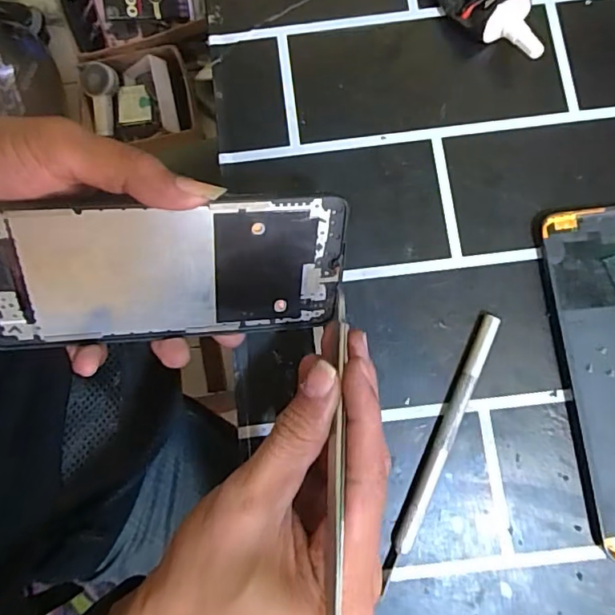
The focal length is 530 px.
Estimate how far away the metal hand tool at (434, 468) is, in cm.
25.3
